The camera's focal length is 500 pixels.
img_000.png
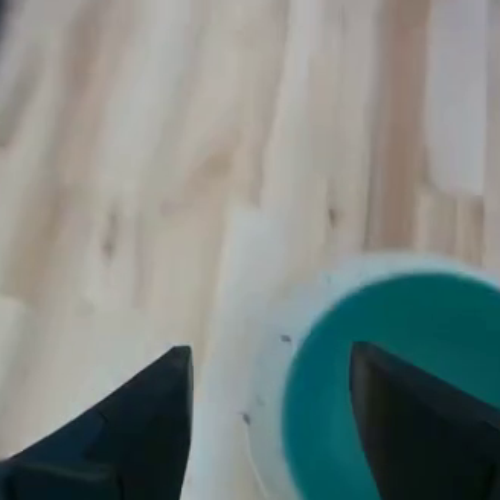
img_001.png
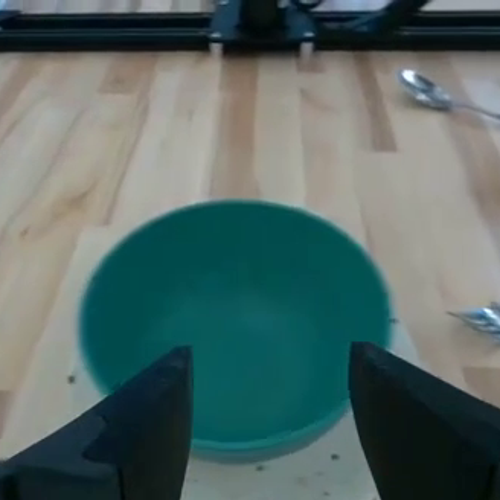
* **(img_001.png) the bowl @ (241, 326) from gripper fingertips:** 19.3 cm
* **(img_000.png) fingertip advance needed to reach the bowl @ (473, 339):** 15.1 cm
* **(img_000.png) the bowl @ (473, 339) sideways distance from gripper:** 13.0 cm to the right
